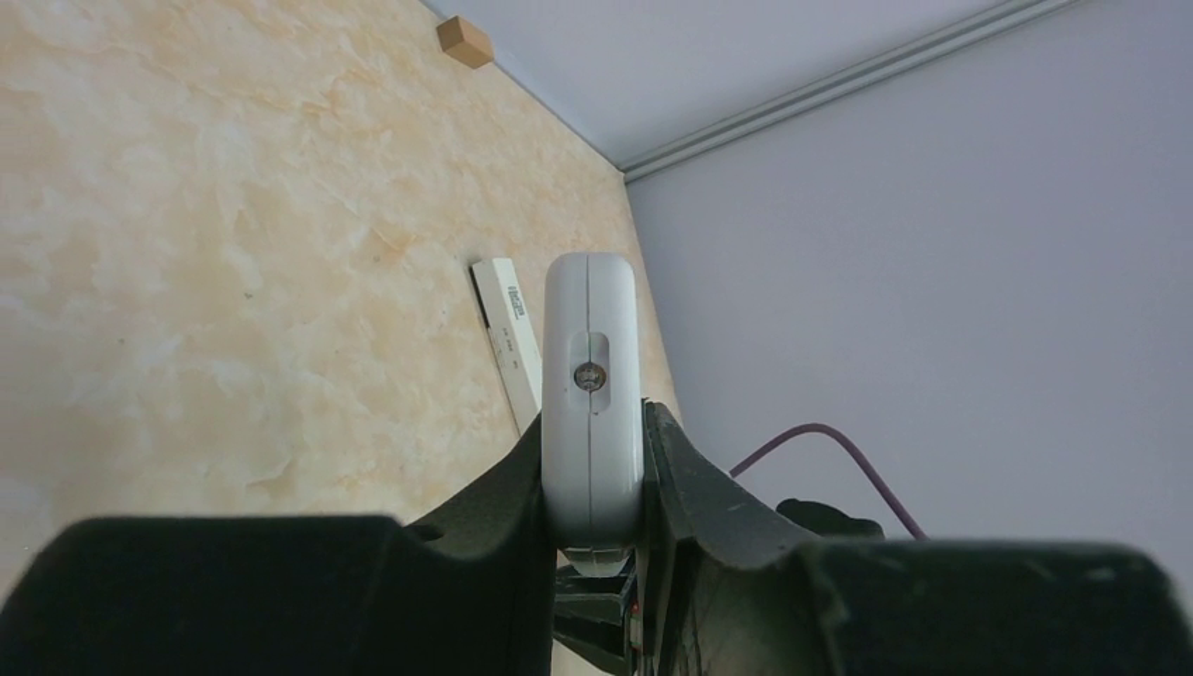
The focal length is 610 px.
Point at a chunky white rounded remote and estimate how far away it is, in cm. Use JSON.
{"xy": [590, 337], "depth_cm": 10.6}
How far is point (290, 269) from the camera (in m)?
0.328
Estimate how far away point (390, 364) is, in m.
0.378
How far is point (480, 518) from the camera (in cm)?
8.0
